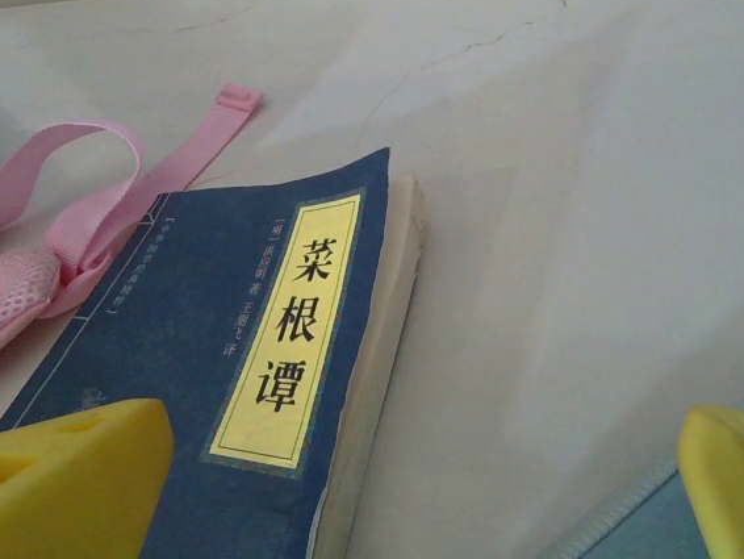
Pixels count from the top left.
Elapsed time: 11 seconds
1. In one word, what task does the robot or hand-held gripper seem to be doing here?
Grasping
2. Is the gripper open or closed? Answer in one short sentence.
The gripper is open.
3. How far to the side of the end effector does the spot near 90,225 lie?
Looks like 143 millimetres to the left.
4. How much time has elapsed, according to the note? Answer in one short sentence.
The elapsed time is 11 seconds.
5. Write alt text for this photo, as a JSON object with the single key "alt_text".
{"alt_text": "A dark blue book with a yellow title label lies on a pale surface beside a pink strap, with yellow gripper fingers at the edges of the view."}
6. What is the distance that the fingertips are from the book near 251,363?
92 millimetres in a straight line.
